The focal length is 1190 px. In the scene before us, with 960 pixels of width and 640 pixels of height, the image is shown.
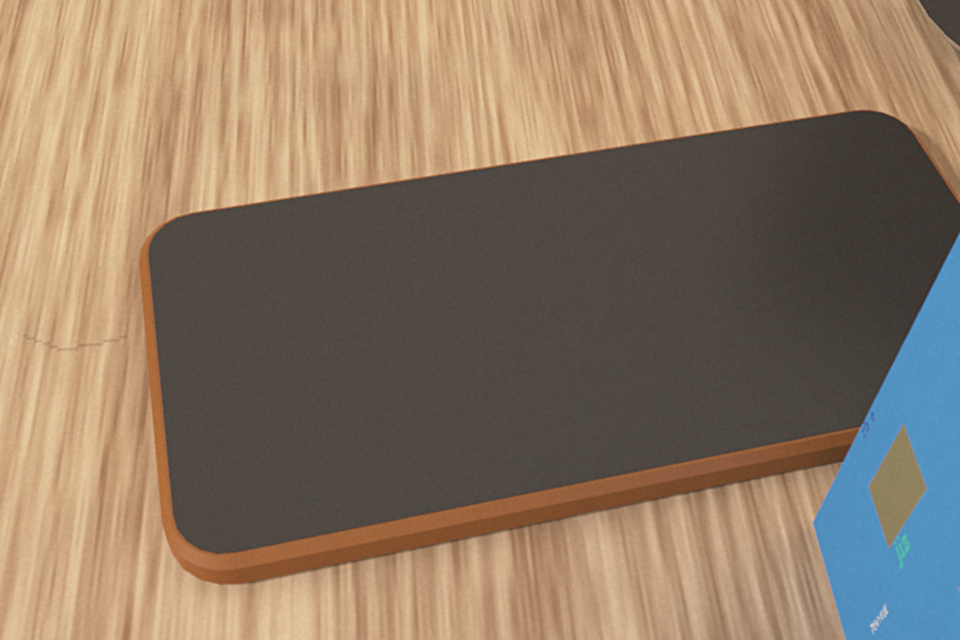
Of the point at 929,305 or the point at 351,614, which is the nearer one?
the point at 929,305

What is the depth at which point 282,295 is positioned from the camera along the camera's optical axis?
212mm

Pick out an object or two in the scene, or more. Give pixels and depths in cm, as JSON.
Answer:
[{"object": "phone", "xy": [529, 337], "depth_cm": 20.8}]

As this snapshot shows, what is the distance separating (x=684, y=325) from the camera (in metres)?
0.21

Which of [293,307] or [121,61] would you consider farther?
[121,61]

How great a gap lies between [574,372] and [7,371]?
100mm

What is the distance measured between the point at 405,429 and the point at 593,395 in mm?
32

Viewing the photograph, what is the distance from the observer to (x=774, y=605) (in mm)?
187

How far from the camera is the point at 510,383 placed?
0.20 m

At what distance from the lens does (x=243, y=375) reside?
0.660ft

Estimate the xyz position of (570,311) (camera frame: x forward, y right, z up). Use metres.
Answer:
(0.211, 0.016, 0.002)

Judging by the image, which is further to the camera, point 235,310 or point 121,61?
point 121,61

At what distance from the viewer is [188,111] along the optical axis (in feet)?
0.83

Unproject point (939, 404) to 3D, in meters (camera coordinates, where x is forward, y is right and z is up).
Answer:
(0.147, 0.057, -0.010)

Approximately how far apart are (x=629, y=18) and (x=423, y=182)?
7.7 cm

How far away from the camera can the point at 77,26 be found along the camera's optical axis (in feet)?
0.88

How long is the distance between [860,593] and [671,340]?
5.4cm

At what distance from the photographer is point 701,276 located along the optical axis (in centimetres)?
21.7
